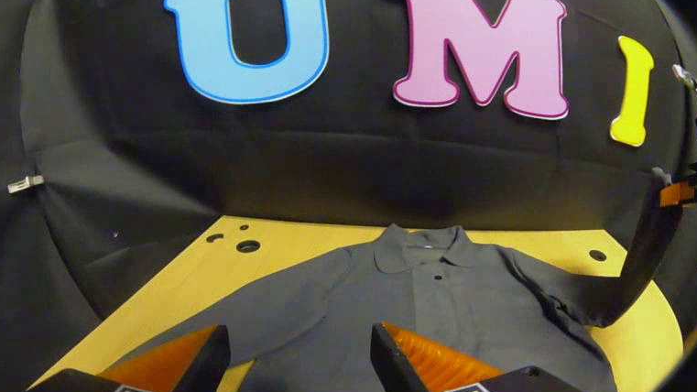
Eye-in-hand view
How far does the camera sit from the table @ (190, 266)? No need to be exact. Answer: The table @ (190, 266) sits about 51 cm away.
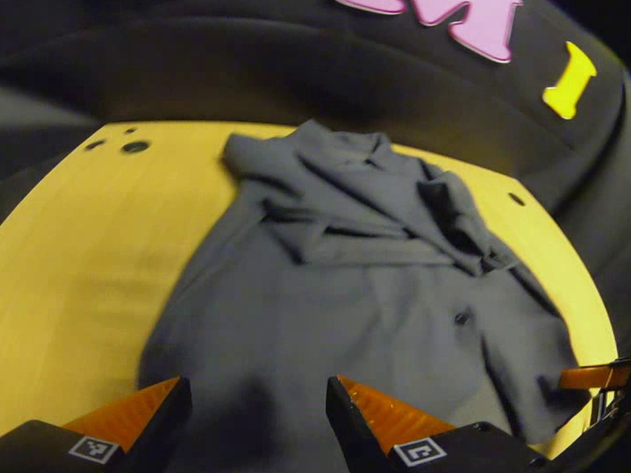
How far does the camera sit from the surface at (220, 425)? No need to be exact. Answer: The surface at (220, 425) sits about 15 cm away.
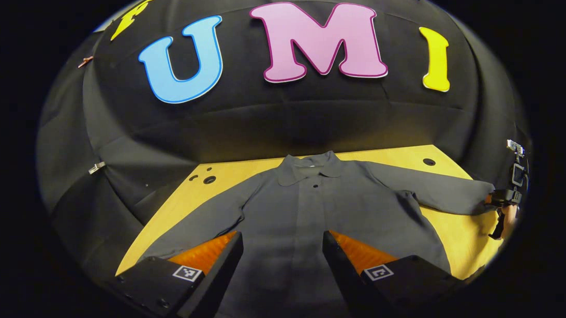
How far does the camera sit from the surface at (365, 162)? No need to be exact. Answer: The surface at (365, 162) sits about 48 cm away.
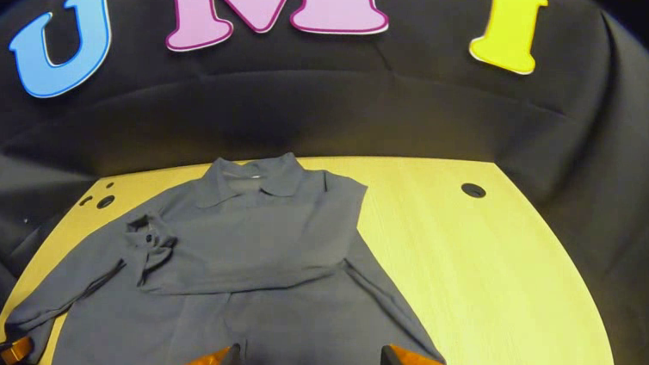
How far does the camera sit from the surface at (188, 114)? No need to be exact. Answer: The surface at (188, 114) sits about 50 cm away.
